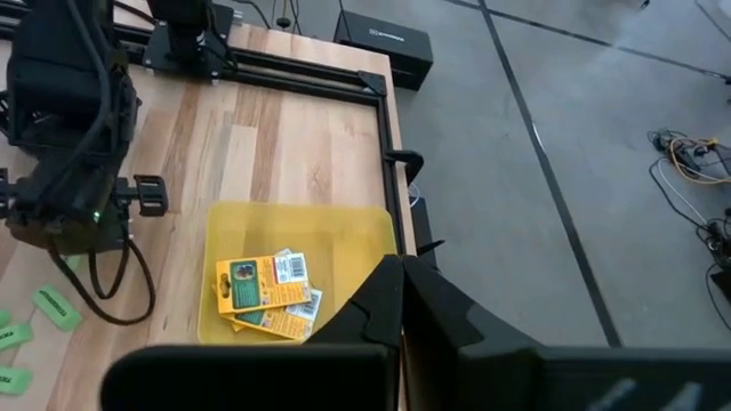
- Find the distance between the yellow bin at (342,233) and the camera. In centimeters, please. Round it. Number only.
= 59
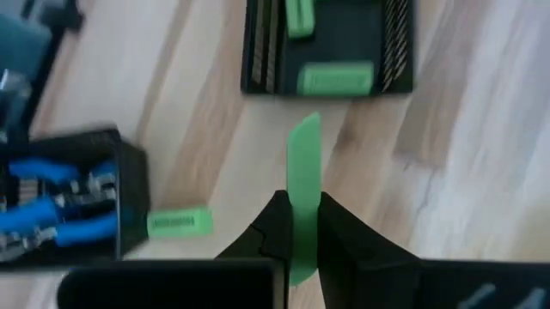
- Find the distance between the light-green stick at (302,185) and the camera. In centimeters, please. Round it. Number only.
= 10
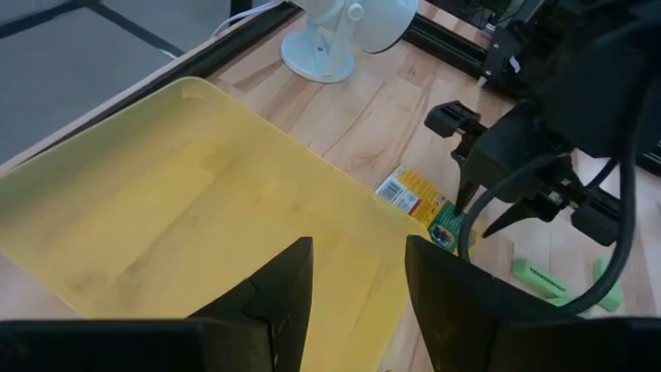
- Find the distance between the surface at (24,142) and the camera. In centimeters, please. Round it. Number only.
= 124
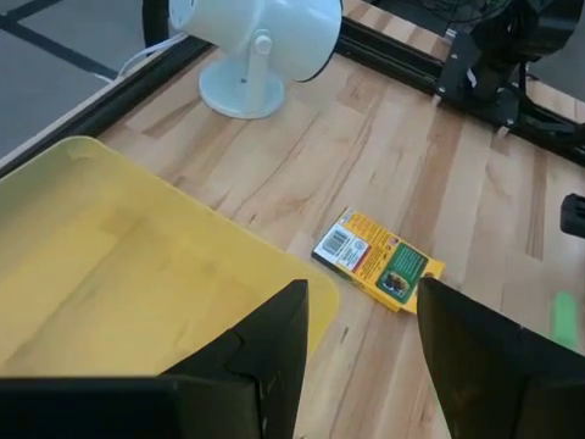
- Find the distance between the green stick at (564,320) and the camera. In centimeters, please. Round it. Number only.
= 38
